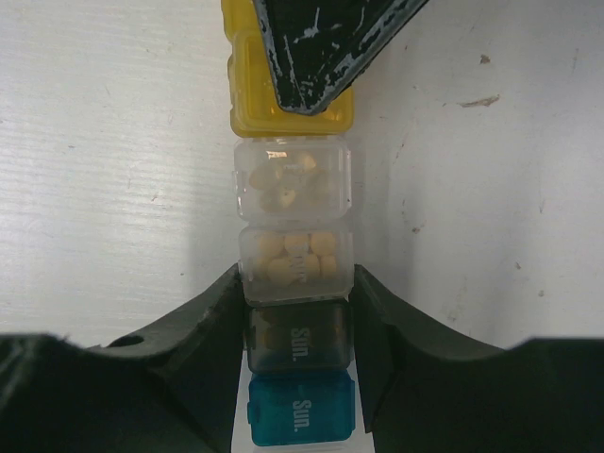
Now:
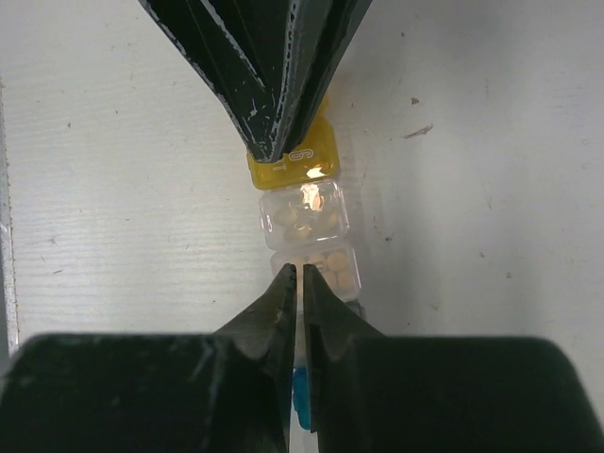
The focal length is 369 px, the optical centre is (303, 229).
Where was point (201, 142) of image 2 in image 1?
[192, 57]
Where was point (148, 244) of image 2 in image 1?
[99, 186]
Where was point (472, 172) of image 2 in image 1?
[531, 165]
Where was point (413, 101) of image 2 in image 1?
[483, 59]
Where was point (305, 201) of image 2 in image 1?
moved
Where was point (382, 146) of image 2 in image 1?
[432, 111]
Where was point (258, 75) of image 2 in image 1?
moved
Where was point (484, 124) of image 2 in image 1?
[560, 107]
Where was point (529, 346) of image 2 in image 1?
on the gripper
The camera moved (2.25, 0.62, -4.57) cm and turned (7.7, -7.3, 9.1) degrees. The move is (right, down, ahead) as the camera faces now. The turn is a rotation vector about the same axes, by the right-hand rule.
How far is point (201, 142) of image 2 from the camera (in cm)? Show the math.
Match in image 1: (192, 57)
Lens distortion: small
Corrected for the turn = (192, 57) rotated by (-7.7, 7.3, -9.1) degrees = (226, 133)
Disparity in x = 226 - 201 = 25 px
Pixels from centre = 226 - 303 = -77 px
Depth = (focal length · move right - pixels from centre · move ahead) / disparity = (369 · 2.25 - (-77) · (-4.57)) / 25 = (830.25 - 351.89) / 25 = 478.36 / 25 = 19.1 cm
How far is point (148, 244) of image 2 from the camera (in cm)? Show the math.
Match in image 1: (99, 186)
Lens distortion: small
Corrected for the turn = (99, 186) rotated by (-7.7, 7.3, -9.1) degrees = (157, 264)
Disparity in y = 264 - 244 = 20 px
Pixels from centre = 264 - 229 = 35 px
Depth = (focal length · move down - pixels from centre · move ahead) / disparity = (369 · 0.62 - 35 · (-4.57)) / 20 = (228.78 - (-159.95)) / 20 = 388.73 / 20 = 19.4 cm
